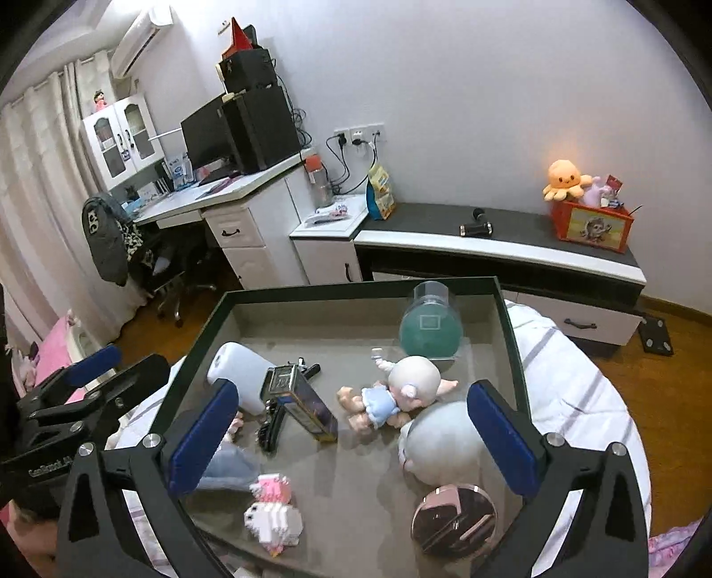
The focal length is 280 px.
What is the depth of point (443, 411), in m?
0.131
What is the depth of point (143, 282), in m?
1.432
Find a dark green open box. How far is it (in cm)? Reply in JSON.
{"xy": [356, 289], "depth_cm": 25.3}
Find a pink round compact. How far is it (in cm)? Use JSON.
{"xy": [454, 520], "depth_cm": 9.7}
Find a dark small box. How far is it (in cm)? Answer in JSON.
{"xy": [303, 405], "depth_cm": 15.7}
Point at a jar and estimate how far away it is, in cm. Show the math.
Location: (430, 325)
Edges: (403, 314), (462, 326)
Size in the image = √((462 − 403)² + (326 − 314)²) = 60 px
Physical size ≈ 4.7 cm
Depth = focal length × physical size ÷ size in the image = 280 × 4.7 ÷ 60 = 21.9 cm
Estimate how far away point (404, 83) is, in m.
0.820
